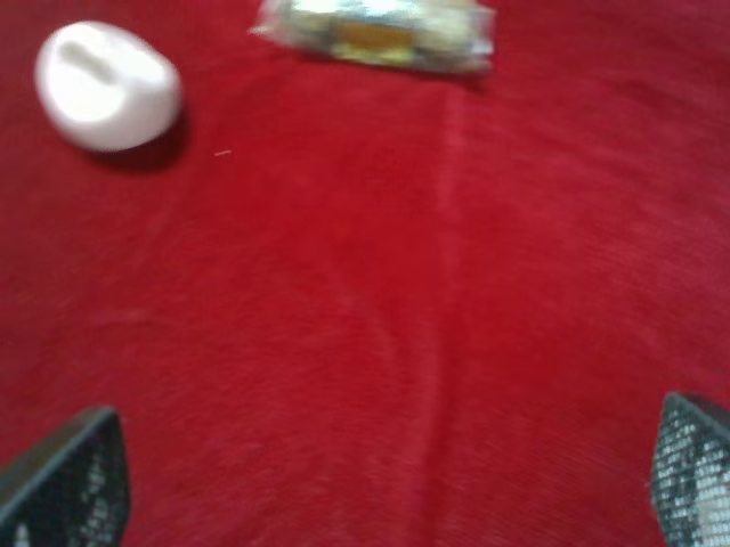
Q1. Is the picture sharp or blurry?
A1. The picture is rather blurry, with soft edges and little fine detail.

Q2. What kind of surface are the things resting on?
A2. Soft red fabric

Q3. Find the distance between the snack packet seen at x=376, y=27 and the camera. Answer in mm. Number only.
A3. 403

Q4. For this image, determine the depth of the spot at x=511, y=451. Answer in mm. Number only.
A4. 339

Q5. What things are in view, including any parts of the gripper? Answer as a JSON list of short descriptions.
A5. ["rounded white object with a groove", "shiny clear-wrapped packet with something yellowish-brown in it", "red fabric", "two grey textured gripper fingertips"]

